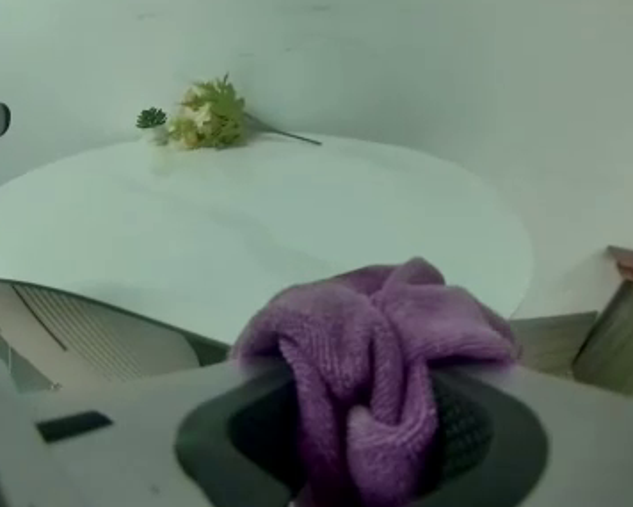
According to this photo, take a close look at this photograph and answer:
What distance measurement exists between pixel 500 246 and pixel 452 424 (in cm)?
20.0

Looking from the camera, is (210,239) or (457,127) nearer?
(210,239)

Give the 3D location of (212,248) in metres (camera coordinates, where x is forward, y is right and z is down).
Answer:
(0.257, -0.100, -0.004)

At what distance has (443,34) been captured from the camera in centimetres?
38.6

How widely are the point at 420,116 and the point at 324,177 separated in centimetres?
31.8

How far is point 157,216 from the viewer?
1.037 feet

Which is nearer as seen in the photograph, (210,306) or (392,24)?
(210,306)

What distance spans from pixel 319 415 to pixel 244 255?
180 millimetres

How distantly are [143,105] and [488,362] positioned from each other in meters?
0.864

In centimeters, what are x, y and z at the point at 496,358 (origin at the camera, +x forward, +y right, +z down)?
(7.6, 5.8, 3.8)

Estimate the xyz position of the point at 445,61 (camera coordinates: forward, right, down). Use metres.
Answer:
(0.418, 0.254, -0.393)

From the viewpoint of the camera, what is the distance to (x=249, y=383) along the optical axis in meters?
0.080

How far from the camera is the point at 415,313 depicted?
90 millimetres

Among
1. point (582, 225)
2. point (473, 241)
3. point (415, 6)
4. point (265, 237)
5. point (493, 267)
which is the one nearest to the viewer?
point (493, 267)

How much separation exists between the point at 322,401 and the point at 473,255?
18.7 cm

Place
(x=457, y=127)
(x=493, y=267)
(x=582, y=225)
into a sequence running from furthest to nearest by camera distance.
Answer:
(x=582, y=225) > (x=457, y=127) > (x=493, y=267)

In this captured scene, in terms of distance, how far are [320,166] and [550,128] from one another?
56.5 cm

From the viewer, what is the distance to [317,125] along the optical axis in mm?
561

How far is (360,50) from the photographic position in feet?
1.464

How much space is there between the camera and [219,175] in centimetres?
39.9

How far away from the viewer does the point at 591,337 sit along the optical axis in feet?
2.908

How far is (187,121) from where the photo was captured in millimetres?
499

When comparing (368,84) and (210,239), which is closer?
(210,239)
